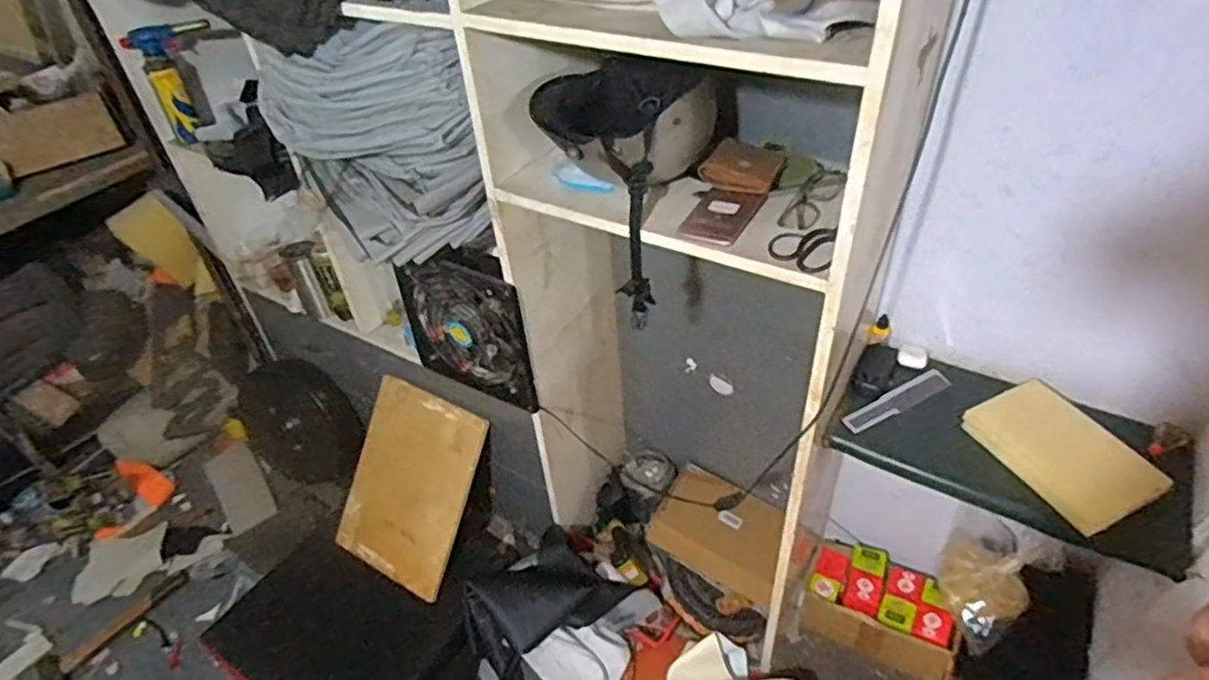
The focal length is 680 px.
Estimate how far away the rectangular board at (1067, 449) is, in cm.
90.5
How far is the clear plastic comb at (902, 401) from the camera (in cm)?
102.8
